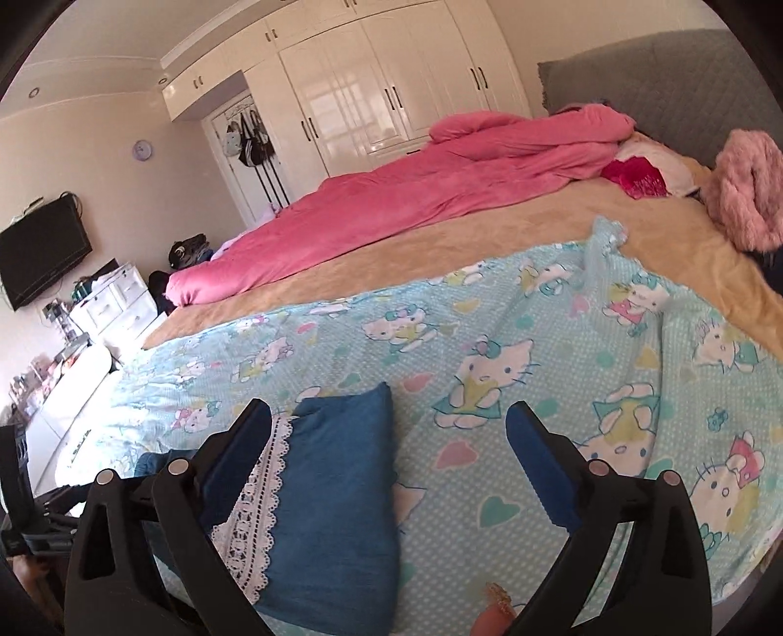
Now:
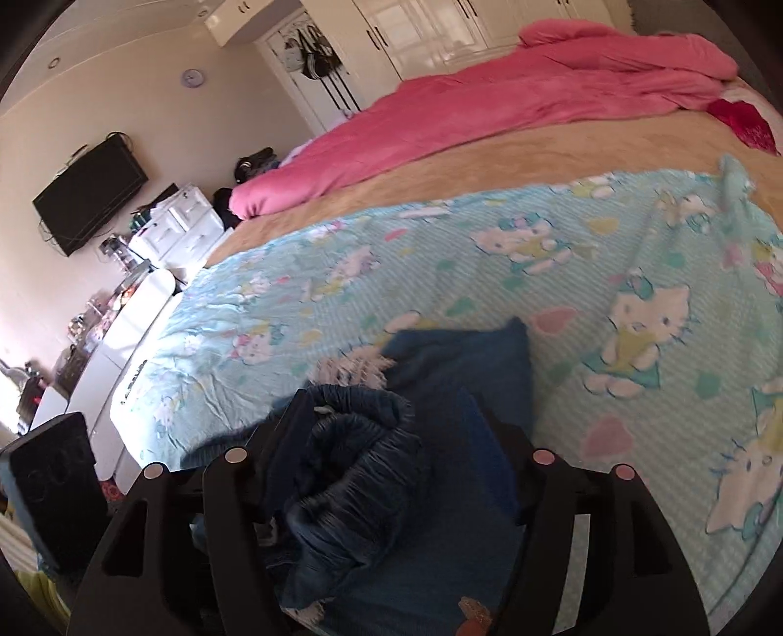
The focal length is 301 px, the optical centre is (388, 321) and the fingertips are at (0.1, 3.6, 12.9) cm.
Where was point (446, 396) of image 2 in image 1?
[331, 438]
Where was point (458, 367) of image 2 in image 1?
[341, 418]
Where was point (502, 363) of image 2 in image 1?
[369, 411]
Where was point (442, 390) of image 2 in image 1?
[329, 434]
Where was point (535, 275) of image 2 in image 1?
[407, 352]
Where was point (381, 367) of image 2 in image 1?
[289, 420]
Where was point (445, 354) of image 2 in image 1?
[333, 411]
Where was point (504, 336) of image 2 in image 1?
[373, 394]
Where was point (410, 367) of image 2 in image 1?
[309, 420]
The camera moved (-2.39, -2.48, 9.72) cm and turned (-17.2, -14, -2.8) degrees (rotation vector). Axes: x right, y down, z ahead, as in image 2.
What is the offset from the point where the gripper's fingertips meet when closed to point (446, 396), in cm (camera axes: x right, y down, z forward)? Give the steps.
In image 1: (331, 438)
Lens distortion: too large to triangulate
Depth ~ 18.7 cm
Right of the camera ~ 3.7 cm
Down from the camera ~ 4.8 cm
Offset = (right, down, depth) - fingertips = (3.7, 4.8, 18.7) - (0.1, 3.6, 12.9) = (3.6, 1.2, 5.8) cm
Between the fingers? no
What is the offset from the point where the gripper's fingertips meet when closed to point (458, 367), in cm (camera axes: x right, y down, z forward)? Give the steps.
In image 1: (341, 418)
Lens distortion: too large to triangulate
Depth ~ 20.1 cm
Right of the camera = (x - centre x) * depth / focal length = (458 - 388) * 20.1 / 301 = 4.7 cm
Down from the camera = (y - centre y) * depth / focal length = (367 - 321) * 20.1 / 301 = 3.1 cm
Offset = (right, down, depth) - fingertips = (4.7, 3.1, 20.1) - (0.1, 3.6, 12.9) = (4.6, -0.5, 7.2) cm
Between the fingers? no
